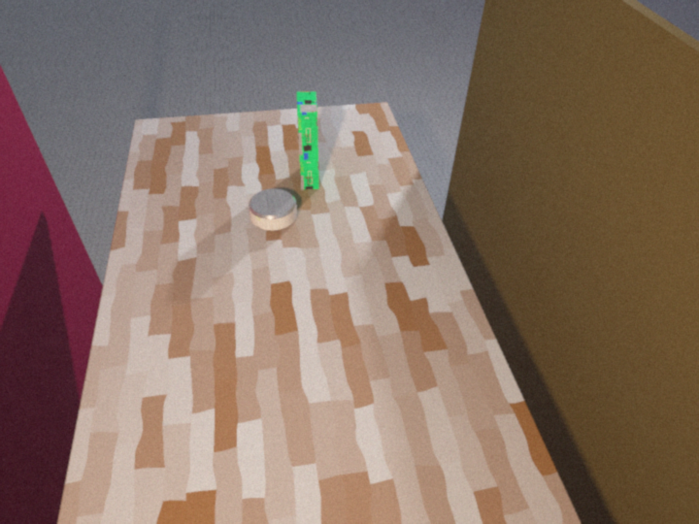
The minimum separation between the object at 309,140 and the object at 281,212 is 2.0 inches.
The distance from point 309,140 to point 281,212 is 5.6 inches.
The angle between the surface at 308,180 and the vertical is 0 degrees.
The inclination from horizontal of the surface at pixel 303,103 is 0 degrees.
